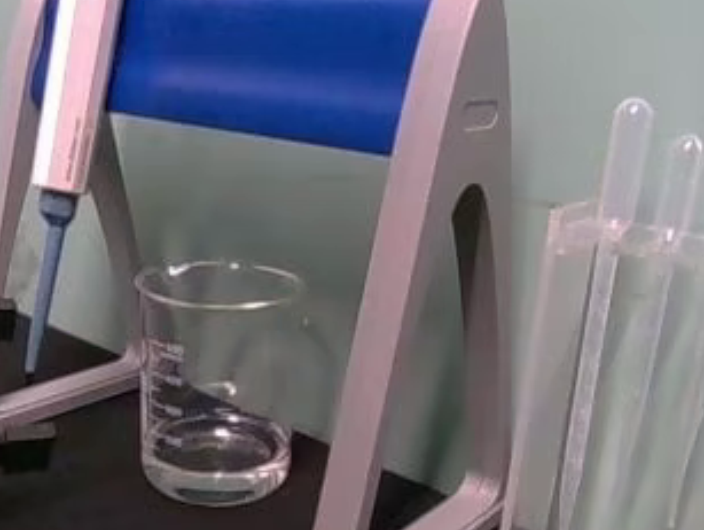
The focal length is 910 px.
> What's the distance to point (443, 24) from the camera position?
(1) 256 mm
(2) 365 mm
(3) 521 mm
2
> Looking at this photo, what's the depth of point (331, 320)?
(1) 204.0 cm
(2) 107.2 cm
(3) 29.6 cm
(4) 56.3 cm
4
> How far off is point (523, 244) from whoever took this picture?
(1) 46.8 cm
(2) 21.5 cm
1
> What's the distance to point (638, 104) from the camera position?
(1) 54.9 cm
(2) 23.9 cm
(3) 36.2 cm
3
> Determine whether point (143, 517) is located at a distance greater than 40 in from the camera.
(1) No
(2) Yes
1
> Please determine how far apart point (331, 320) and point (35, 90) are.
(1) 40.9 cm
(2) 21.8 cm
2
